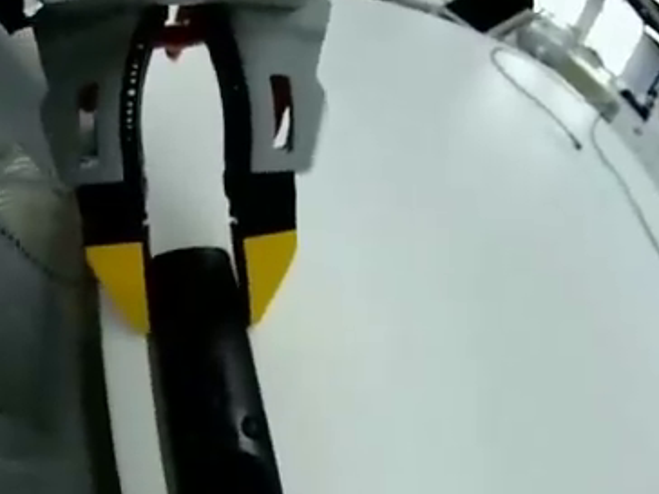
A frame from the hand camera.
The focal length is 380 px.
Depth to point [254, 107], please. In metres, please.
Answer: 0.119 m
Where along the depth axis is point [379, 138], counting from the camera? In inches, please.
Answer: 11.7 in
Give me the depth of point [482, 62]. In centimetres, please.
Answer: 59.8 cm
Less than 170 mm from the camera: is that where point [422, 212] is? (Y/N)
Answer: N
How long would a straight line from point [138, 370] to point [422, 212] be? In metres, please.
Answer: 0.197 m
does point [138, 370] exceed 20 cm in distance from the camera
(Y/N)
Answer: N
